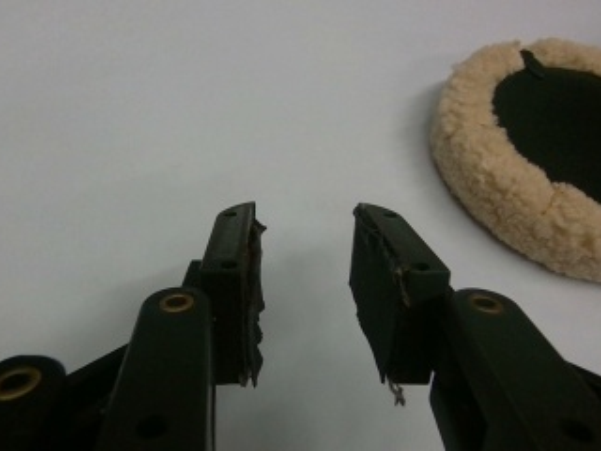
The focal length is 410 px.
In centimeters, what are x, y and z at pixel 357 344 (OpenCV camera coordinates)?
(2.0, 4.1, 14.3)

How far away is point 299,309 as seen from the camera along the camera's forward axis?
147mm

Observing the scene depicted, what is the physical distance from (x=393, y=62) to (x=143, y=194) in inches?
6.42

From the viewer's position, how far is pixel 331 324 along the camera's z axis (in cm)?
14.6

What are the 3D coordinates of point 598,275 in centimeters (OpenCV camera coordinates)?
(11.3, 1.9, 16.3)

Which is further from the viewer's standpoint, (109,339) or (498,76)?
(498,76)

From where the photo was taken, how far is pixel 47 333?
0.424ft

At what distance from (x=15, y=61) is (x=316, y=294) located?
198 millimetres

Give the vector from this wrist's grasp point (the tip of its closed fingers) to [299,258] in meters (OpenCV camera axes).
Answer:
(-0.001, 0.005, 0.045)

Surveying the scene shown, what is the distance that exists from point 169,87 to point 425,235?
14.5cm

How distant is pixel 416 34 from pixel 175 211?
195mm

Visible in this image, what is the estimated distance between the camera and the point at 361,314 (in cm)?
10.0

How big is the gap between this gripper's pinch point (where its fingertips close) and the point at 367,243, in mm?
23

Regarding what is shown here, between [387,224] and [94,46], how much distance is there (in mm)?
207

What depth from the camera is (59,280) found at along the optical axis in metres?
0.140

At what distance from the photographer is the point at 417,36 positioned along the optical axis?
0.261 meters

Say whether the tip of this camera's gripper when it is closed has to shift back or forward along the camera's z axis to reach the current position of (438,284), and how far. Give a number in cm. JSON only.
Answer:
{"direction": "back", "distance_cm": 3.6}

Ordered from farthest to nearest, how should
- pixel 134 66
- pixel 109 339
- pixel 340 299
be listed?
pixel 134 66 > pixel 340 299 > pixel 109 339

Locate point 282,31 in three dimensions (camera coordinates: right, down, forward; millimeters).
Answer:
(-11, -118, 247)

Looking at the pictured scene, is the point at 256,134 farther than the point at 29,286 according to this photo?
Yes

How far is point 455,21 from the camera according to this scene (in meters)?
0.278

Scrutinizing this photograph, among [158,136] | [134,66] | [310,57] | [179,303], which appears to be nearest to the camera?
[179,303]

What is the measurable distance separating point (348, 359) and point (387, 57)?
0.596 feet

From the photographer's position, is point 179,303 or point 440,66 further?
point 440,66

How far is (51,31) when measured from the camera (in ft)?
0.723

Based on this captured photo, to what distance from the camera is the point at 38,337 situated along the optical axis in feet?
0.420

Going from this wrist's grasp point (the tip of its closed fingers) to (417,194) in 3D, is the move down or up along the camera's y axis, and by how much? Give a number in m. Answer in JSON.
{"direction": "up", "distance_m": 0.021}
